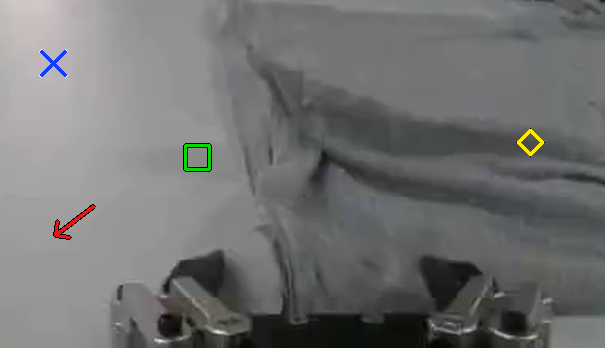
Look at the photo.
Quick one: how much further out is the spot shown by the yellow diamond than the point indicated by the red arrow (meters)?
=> 0.089 meters.
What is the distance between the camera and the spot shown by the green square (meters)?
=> 0.288 meters.
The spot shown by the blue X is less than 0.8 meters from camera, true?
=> Yes.
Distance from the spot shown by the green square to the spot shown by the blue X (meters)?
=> 0.145 meters.
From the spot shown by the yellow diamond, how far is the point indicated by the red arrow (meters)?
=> 0.271 meters.
